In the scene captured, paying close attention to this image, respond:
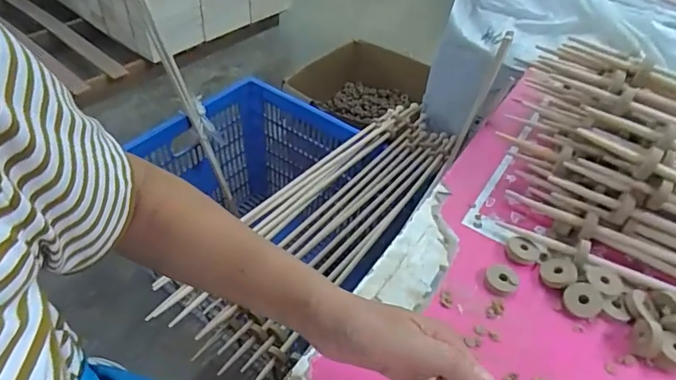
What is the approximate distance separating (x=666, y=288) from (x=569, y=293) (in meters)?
0.09

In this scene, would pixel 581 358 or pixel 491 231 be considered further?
pixel 491 231

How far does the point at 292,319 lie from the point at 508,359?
22.2 centimetres

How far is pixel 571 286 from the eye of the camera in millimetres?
488

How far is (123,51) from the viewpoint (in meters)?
1.83

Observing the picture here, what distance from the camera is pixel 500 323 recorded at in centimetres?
47.1

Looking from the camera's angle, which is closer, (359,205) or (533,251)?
(533,251)

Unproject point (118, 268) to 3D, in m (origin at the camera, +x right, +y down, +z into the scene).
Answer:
(-0.545, 0.196, 1.130)

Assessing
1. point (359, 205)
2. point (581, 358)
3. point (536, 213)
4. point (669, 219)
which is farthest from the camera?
point (359, 205)

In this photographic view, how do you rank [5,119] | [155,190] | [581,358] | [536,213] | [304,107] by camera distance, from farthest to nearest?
1. [304,107]
2. [536,213]
3. [581,358]
4. [155,190]
5. [5,119]

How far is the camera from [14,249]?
0.711ft

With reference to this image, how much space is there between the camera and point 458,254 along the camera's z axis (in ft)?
1.75

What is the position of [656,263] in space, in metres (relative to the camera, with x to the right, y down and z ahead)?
(0.341, 0.079, 0.512)

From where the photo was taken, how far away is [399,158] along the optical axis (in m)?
1.01

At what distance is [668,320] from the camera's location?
46.2cm

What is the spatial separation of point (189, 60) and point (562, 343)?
185.3cm

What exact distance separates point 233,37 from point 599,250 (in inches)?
67.63

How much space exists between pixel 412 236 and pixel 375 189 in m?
0.43

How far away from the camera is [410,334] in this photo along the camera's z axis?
12.92 inches

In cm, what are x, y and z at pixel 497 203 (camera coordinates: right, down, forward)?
(19.9, 1.7, 58.7)

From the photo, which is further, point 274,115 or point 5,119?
point 274,115

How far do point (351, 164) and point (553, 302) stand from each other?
601 mm

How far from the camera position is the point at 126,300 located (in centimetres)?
110.2
